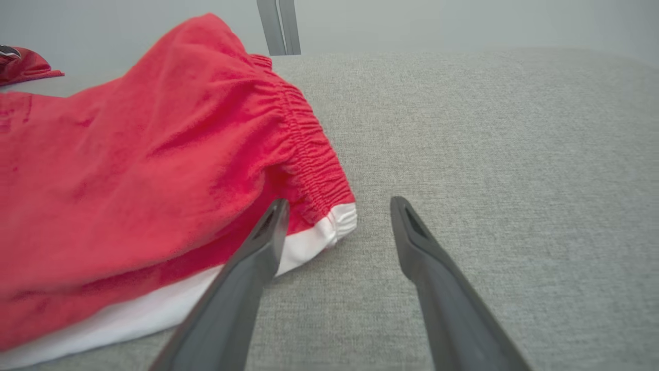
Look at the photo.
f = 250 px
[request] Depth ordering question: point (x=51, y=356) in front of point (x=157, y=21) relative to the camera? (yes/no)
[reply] Yes.
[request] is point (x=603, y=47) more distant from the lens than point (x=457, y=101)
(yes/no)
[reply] Yes.
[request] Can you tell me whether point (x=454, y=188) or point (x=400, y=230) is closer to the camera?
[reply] point (x=400, y=230)
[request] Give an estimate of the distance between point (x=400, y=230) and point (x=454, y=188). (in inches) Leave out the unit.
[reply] 3.4
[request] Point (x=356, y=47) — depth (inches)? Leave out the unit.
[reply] 22.7
